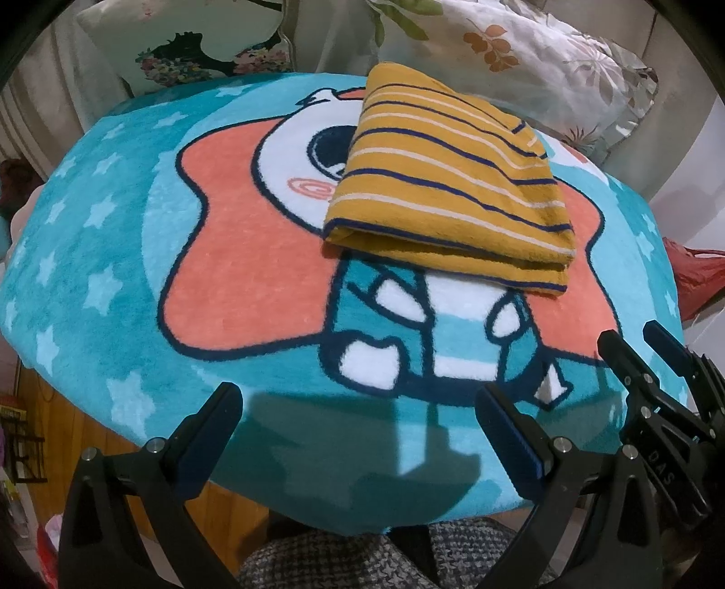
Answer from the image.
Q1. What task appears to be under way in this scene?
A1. A robot appears to be folding a piece of striped fabric on a soft, cartoon-printed surface.

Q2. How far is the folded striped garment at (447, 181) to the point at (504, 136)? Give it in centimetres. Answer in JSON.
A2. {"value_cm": 10.2}

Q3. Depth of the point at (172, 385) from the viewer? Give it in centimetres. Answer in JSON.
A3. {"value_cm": 15.3}

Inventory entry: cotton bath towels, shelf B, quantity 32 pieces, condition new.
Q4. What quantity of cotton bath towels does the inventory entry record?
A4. The entry records 32 pieces.

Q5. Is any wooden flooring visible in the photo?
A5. Yes, it is.

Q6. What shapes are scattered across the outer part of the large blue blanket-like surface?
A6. Pale, light-blue stars are scattered across it.

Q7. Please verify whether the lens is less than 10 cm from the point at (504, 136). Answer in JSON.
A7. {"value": false}

